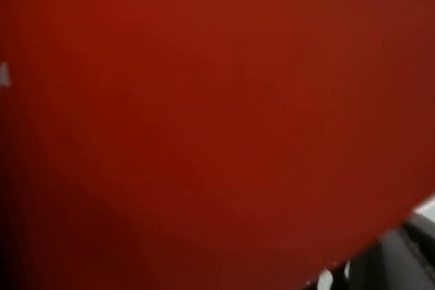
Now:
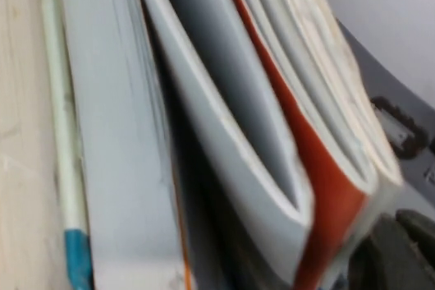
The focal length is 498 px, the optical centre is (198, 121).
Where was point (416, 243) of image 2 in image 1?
on the gripper
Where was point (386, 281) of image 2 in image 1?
on the gripper
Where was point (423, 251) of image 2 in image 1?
on the gripper
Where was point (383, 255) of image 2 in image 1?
on the gripper
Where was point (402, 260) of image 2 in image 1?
on the gripper
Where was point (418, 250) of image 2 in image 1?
on the gripper
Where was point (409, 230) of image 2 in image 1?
on the gripper
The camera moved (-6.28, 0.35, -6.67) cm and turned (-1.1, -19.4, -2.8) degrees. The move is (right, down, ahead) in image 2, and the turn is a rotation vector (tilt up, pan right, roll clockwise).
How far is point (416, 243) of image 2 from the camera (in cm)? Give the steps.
Match in image 1: it moves with the camera, so can't triangulate
Depth by eye: about 9.7 cm
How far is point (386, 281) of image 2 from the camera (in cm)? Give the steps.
Match in image 1: it moves with the camera, so can't triangulate
Depth by eye: about 8.4 cm
